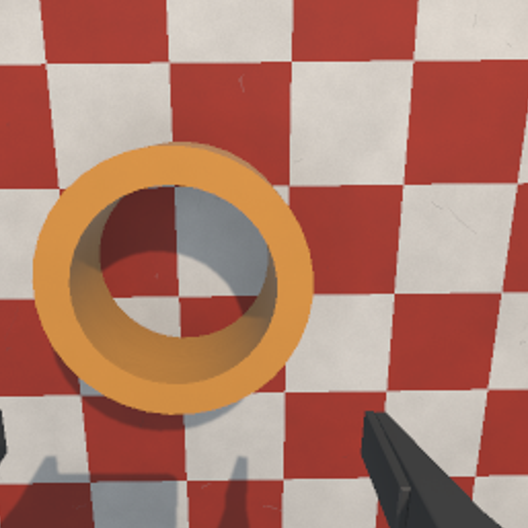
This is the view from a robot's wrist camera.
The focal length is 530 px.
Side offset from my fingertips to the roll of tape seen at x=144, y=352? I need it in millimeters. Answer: Just about 25 mm left.
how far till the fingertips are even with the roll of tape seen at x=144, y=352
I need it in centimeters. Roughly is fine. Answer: 10 cm along the approach axis.
